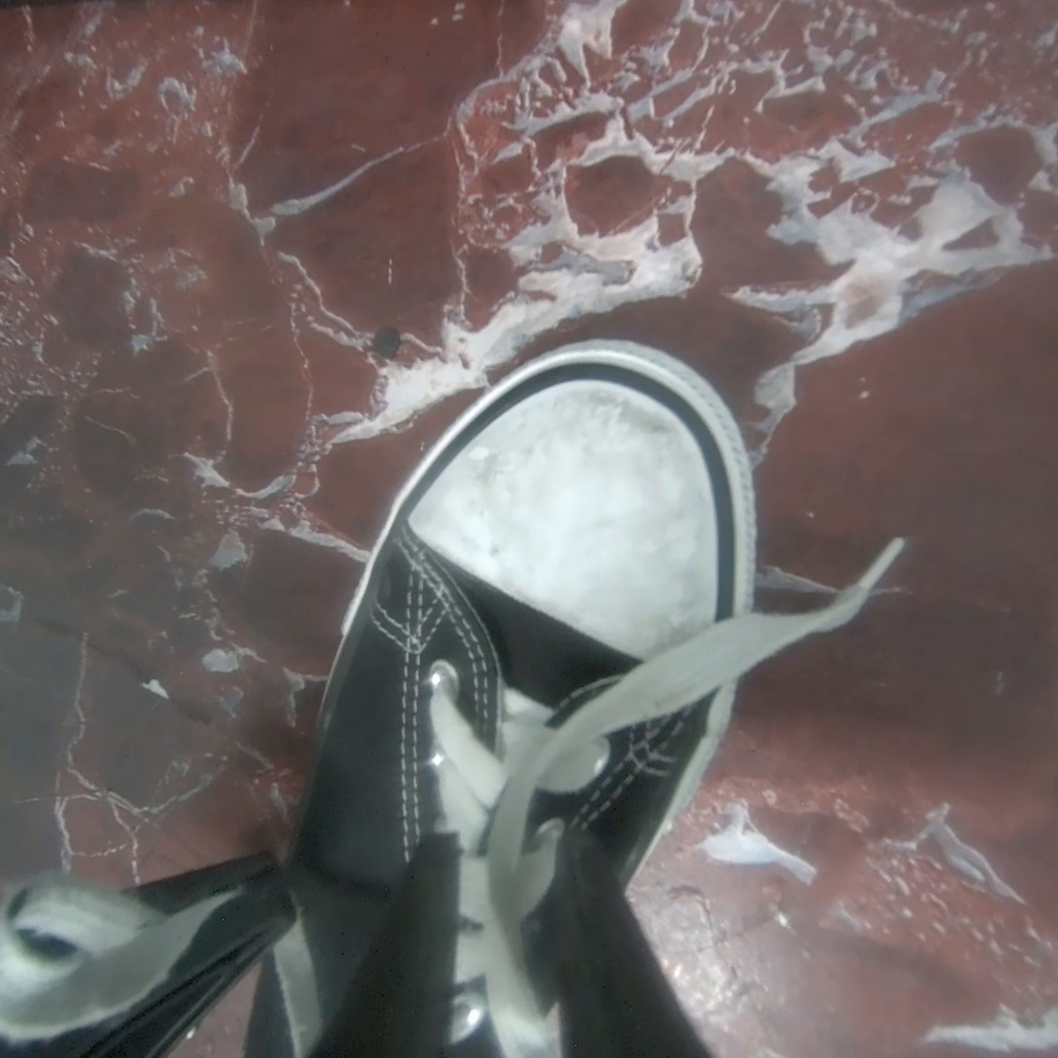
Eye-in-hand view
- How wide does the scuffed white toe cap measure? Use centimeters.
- 5.5 centimetres wide.
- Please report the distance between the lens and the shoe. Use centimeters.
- The camera is 11.7 centimetres from the shoe.
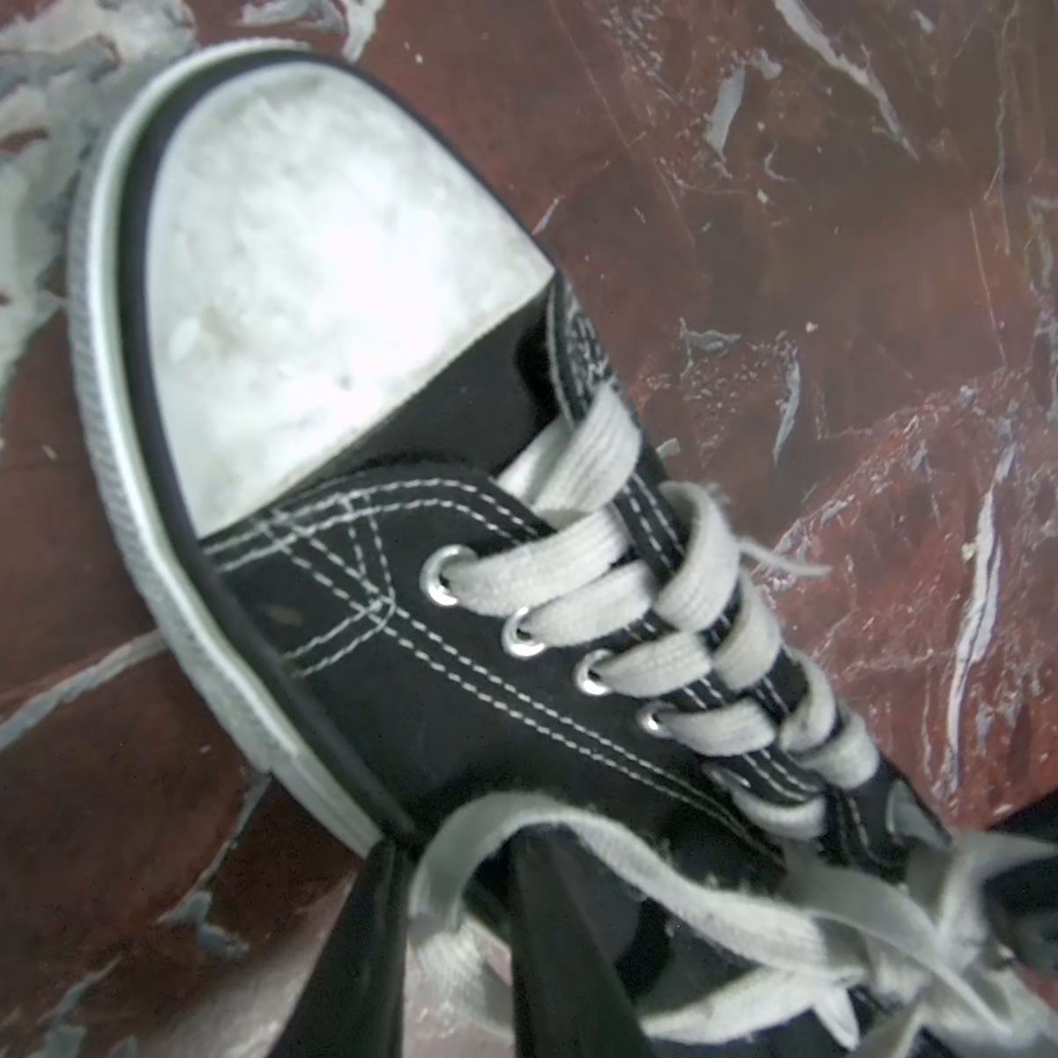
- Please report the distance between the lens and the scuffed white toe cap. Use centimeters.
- The camera is 8.0 centimetres from the scuffed white toe cap.
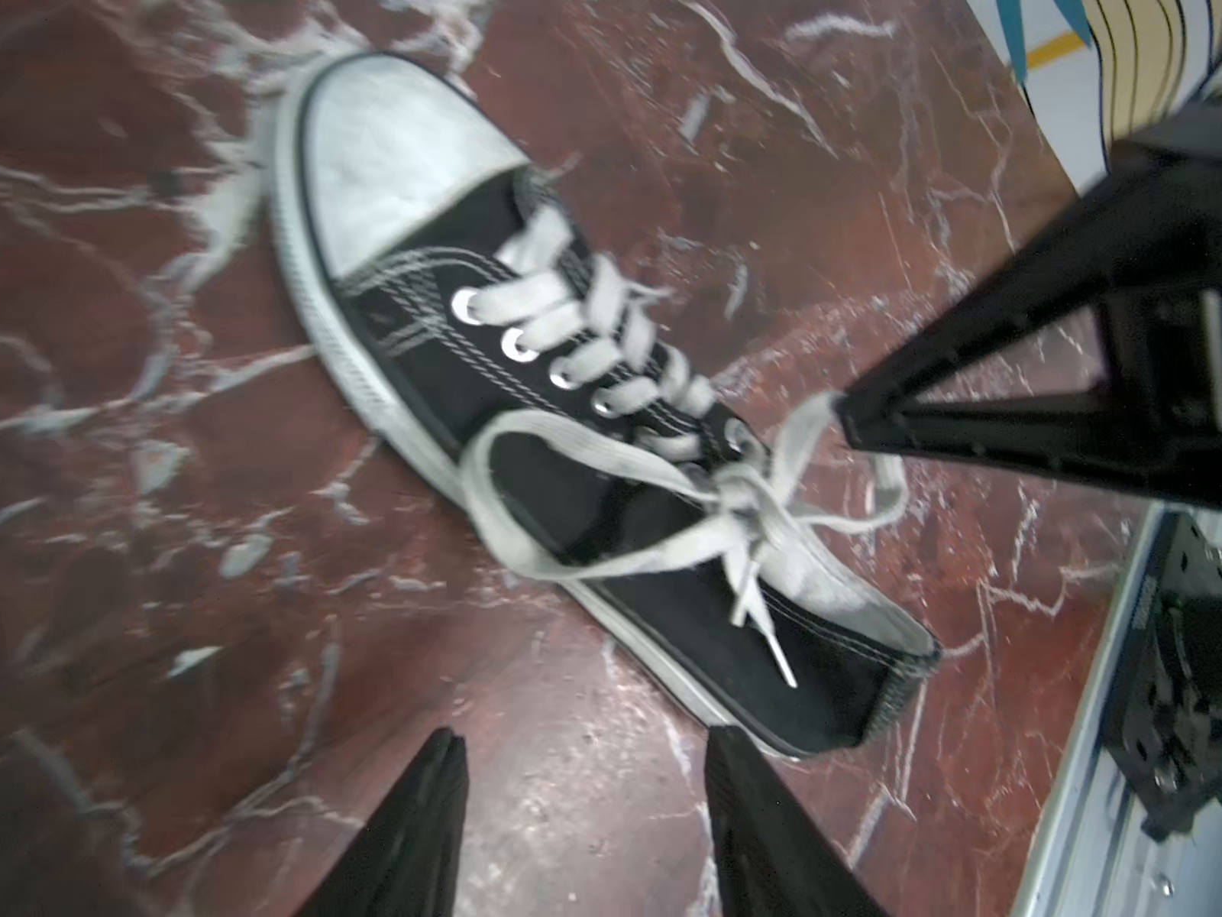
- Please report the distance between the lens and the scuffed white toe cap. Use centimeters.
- The camera is 14.2 centimetres from the scuffed white toe cap.
